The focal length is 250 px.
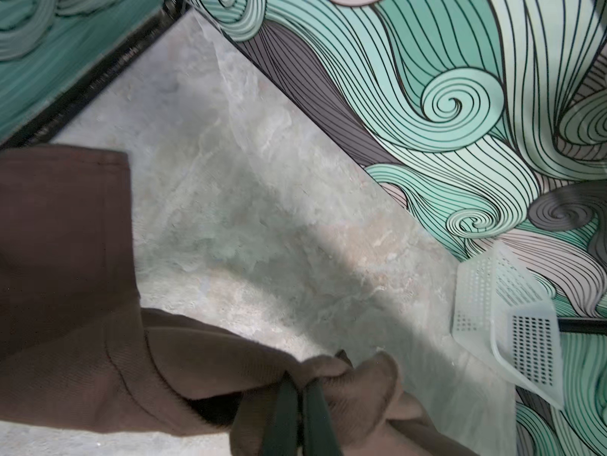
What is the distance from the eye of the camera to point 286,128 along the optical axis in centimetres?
46.8

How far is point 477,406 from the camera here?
61.5cm

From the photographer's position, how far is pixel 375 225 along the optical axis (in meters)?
0.548

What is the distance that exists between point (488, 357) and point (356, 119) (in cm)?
55.5

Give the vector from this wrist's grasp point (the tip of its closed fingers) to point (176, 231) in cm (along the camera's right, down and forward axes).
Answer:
(-16.1, -4.9, 23.3)

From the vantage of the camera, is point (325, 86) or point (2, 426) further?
point (325, 86)

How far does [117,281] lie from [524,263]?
869mm

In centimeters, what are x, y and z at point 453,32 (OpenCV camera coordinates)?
(20.7, -25.1, 36.4)

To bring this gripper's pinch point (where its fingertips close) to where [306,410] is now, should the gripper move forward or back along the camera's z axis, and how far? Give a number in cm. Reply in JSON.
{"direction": "back", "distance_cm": 2.2}

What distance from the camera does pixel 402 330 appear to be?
1.722 feet

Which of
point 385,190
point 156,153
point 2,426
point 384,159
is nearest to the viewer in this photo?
point 2,426

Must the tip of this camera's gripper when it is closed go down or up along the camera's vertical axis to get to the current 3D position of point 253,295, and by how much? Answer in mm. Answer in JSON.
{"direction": "down", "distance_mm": 38}

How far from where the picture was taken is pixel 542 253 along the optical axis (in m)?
0.625

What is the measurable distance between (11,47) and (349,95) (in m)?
0.442

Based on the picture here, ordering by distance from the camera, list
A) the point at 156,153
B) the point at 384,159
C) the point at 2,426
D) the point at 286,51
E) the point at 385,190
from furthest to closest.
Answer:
the point at 385,190 → the point at 384,159 → the point at 286,51 → the point at 156,153 → the point at 2,426

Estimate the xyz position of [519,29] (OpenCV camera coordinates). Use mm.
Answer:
(275, -236, 340)

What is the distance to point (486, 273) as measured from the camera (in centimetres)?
59.4

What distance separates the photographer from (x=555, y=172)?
46.6cm

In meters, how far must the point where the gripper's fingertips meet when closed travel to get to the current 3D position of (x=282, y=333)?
0.300

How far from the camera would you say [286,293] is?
395mm

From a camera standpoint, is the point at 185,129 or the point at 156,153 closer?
the point at 156,153

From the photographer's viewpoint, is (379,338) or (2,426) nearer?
(2,426)

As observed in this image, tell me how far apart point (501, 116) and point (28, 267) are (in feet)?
2.139

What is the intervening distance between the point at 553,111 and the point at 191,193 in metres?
0.544

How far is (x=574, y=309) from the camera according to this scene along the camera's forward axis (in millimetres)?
737

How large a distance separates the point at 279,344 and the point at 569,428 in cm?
85.8

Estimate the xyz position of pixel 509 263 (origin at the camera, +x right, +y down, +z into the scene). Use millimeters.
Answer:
(522, 84, 662)
